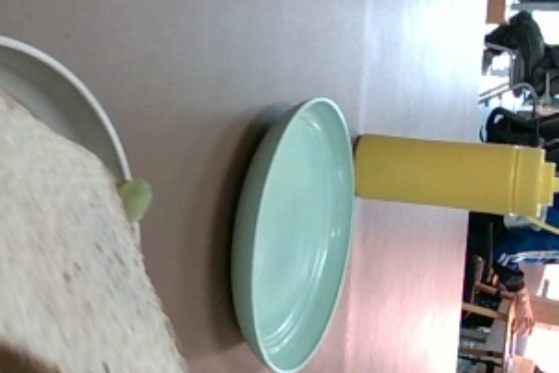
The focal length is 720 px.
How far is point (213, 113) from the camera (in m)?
0.436
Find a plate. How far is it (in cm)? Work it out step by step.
Location: (294, 218)
Endpoints: (277, 371), (307, 101)
Size in pixels = sqrt((307 - 277)^2 + (371 - 101)^2) = 272 px
Real size ≈ 19.2 cm
Depth = focal length * real size / size in pixels = 720 * 19.2 / 272 = 50.8 cm
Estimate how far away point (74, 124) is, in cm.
29.3
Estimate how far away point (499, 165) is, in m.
0.619
